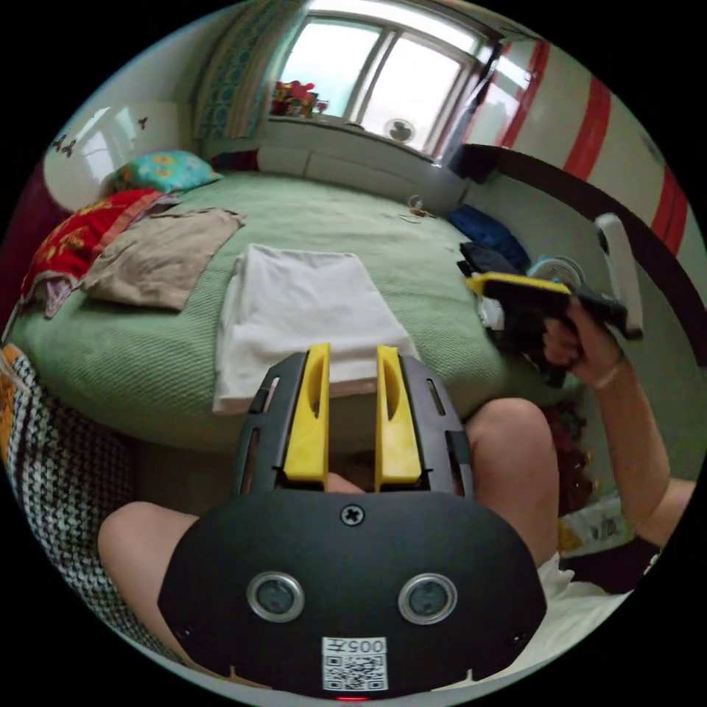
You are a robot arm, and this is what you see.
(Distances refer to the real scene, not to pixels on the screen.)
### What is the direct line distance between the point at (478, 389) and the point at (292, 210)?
83.2cm

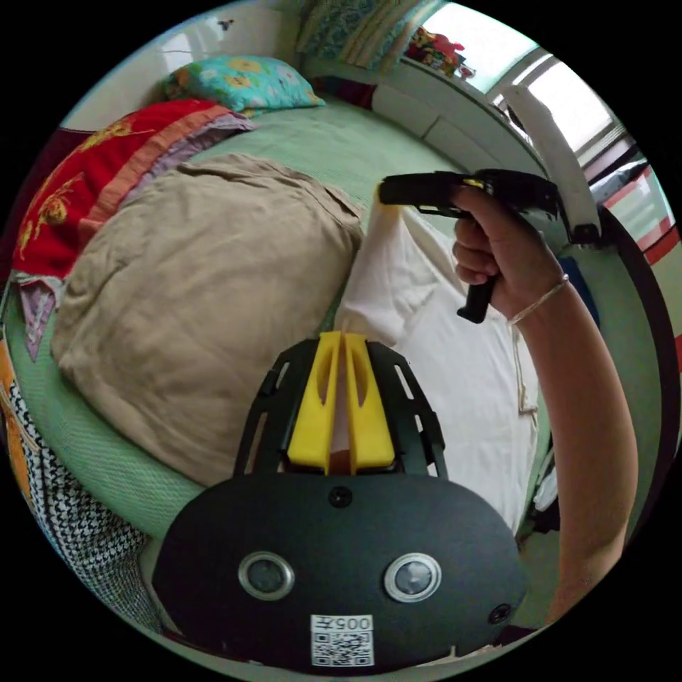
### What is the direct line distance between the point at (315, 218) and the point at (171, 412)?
27.8cm

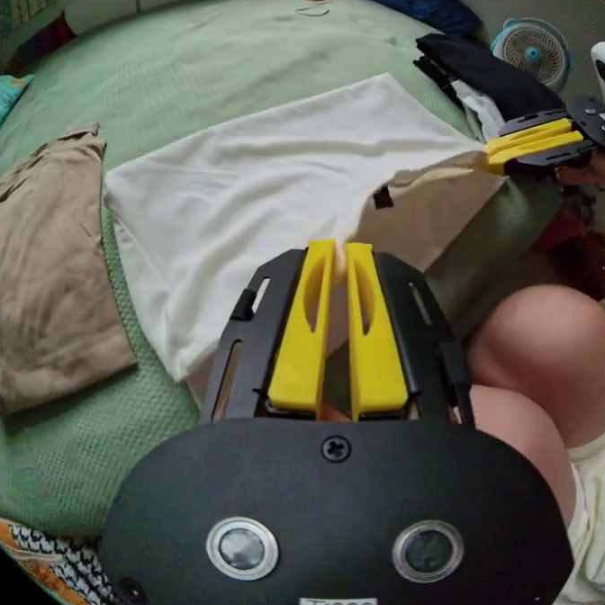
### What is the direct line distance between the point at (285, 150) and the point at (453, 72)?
44.4cm

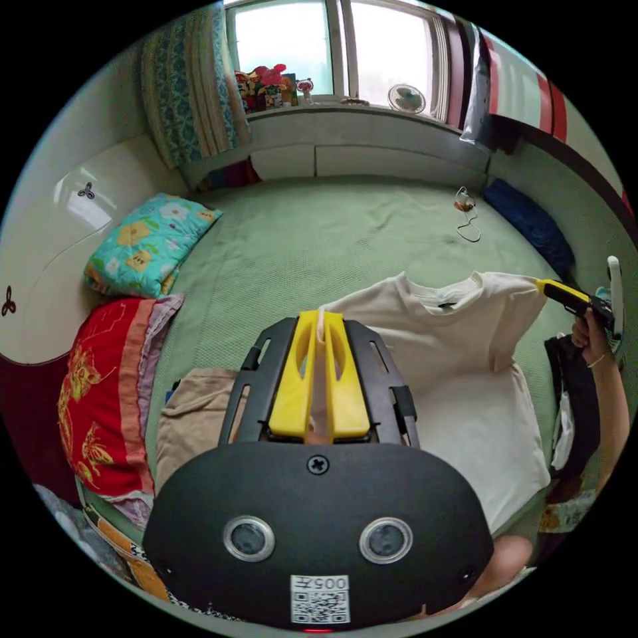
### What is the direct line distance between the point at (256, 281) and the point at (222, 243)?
32.6cm

